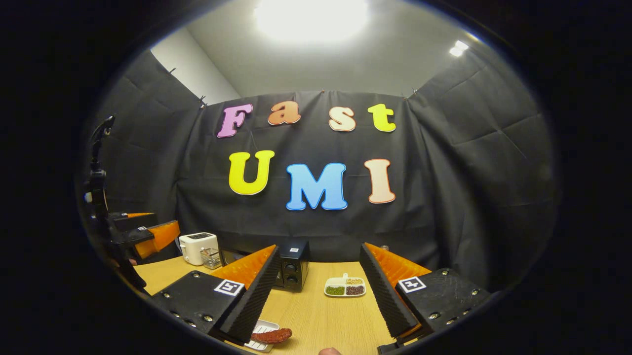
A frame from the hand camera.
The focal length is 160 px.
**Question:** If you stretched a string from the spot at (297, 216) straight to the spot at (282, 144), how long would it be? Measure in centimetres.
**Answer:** around 50 cm

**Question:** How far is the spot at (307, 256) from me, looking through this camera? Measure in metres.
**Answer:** around 0.62 m

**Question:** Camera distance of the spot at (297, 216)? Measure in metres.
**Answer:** around 0.84 m

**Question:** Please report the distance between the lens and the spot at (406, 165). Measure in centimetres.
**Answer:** around 87 cm

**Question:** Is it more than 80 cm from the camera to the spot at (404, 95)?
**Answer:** yep

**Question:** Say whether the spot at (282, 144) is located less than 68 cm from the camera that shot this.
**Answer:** nope

